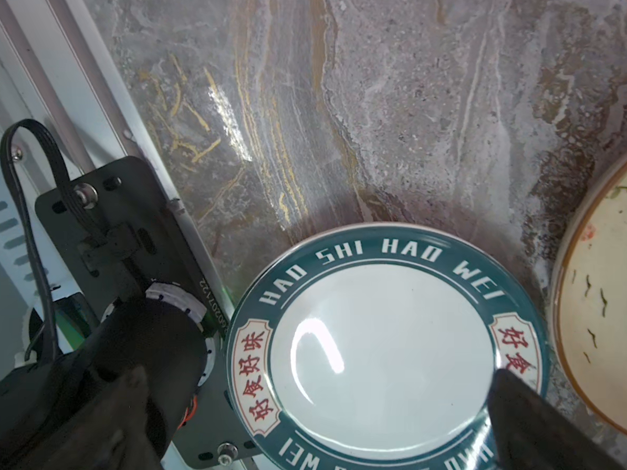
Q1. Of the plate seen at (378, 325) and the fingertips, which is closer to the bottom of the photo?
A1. The fingertips.

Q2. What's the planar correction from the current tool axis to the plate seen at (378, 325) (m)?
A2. Right: 0.039 m and down: 0.076 m.

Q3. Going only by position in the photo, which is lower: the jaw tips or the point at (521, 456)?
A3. The point at (521, 456).

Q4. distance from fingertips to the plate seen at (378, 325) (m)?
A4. 0.125 m.

